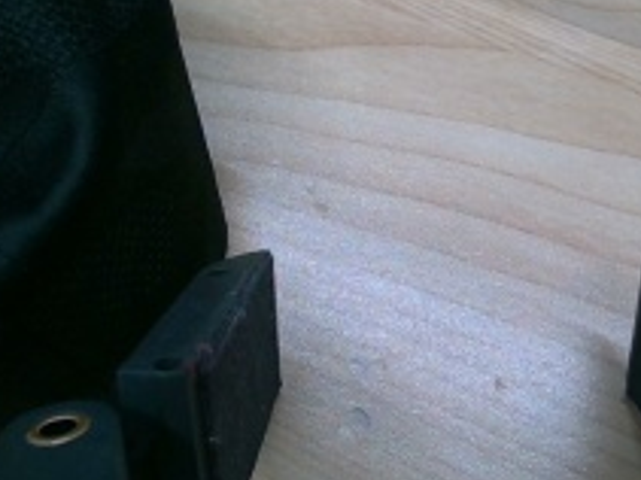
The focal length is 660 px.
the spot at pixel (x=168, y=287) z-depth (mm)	90
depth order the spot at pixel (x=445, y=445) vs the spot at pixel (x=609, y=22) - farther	spot at pixel (x=609, y=22)
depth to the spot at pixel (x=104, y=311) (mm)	94
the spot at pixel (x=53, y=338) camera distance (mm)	89
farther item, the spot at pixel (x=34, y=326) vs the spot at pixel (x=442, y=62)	spot at pixel (x=442, y=62)
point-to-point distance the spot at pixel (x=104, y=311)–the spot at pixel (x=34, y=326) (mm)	10
